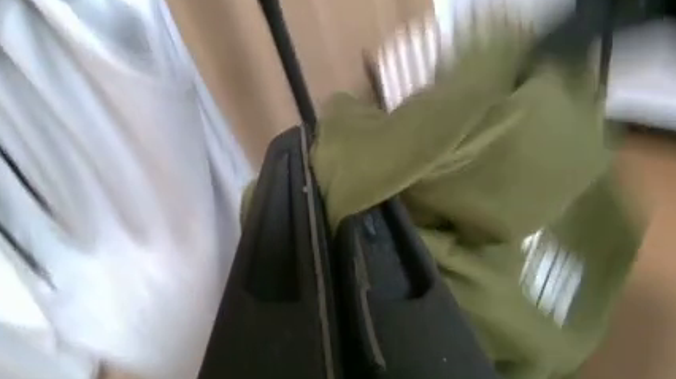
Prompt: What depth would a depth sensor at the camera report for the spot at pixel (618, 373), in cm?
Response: ~99.4 cm

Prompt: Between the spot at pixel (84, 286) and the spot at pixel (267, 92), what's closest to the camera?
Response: the spot at pixel (84, 286)

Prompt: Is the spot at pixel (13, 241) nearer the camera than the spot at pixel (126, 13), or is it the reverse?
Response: the spot at pixel (126, 13)

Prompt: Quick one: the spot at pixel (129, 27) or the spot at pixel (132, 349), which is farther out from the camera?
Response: the spot at pixel (132, 349)

